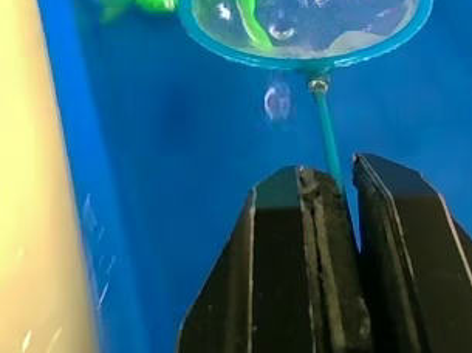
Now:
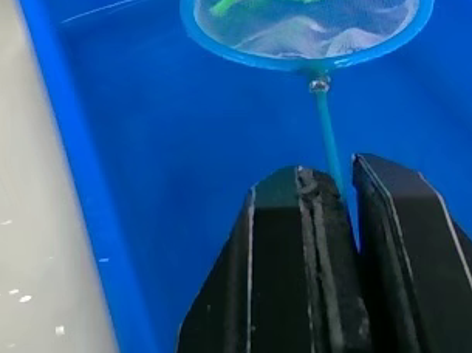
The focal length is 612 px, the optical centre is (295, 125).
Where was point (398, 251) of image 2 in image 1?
on the gripper
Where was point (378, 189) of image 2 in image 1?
on the gripper
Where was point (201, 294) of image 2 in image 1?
on the gripper
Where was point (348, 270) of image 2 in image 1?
on the gripper
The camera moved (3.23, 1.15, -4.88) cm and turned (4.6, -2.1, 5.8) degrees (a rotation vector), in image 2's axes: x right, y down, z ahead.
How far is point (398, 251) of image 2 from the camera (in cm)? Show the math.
Match in image 1: it moves with the camera, so can't triangulate
Depth by eye ≈ 6.6 cm
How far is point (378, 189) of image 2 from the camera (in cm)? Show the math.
Match in image 1: it moves with the camera, so can't triangulate
Depth by eye ≈ 7.6 cm
